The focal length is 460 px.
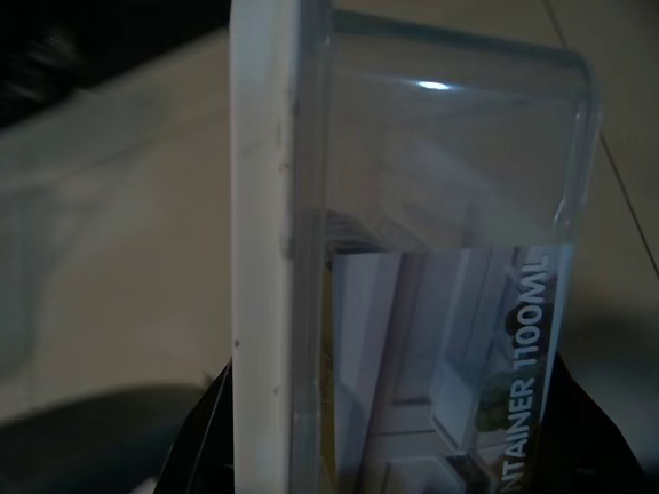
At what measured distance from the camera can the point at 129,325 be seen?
2.812 feet

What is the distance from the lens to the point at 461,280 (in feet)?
0.216

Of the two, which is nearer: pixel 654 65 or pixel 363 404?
pixel 363 404

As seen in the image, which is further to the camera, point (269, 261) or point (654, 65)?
point (654, 65)

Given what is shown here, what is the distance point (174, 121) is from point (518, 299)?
0.909m

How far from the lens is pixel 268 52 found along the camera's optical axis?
0.068 meters

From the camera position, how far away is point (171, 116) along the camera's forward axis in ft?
2.924

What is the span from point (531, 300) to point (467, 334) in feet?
0.034

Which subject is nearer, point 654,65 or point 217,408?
point 217,408

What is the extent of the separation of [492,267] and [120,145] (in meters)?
0.967

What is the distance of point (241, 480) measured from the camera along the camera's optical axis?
0.217ft

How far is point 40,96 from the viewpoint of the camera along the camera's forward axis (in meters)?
0.988

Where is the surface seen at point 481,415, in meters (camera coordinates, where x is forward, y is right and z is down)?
(0.067, 0.022, 0.025)

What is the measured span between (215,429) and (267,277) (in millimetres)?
24

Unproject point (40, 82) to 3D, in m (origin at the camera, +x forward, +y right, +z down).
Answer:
(0.981, -0.601, -0.342)

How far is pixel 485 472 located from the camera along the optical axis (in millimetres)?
69

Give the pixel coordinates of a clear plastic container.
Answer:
(436, 312)

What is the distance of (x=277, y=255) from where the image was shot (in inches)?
2.66
